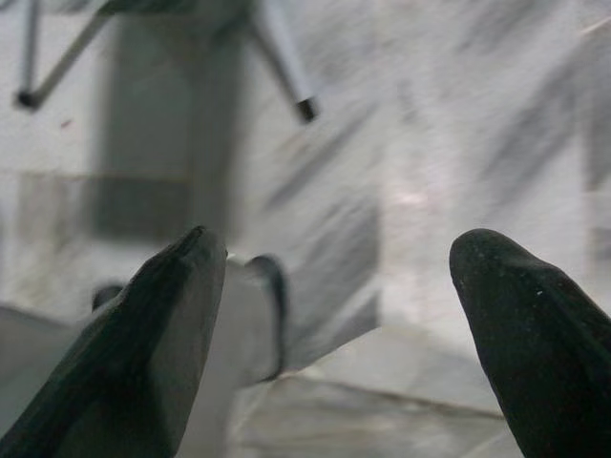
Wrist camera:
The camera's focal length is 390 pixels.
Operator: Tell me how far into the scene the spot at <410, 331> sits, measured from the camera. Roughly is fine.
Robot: 63 centimeters
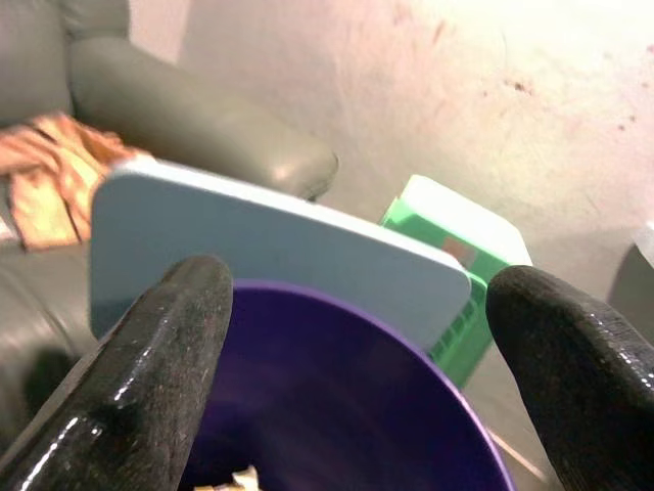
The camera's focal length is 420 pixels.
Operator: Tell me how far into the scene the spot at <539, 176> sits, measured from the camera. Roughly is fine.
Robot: 92 centimeters
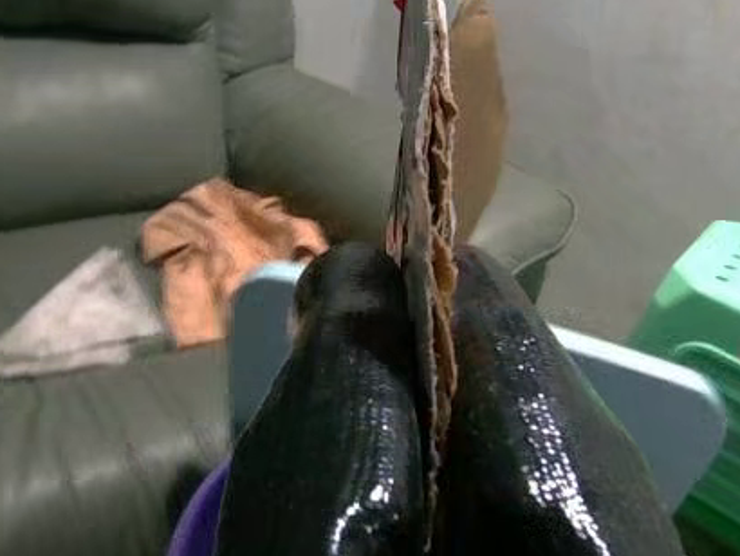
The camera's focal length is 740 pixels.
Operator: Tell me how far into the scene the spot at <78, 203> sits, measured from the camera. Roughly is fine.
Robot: 96 centimeters
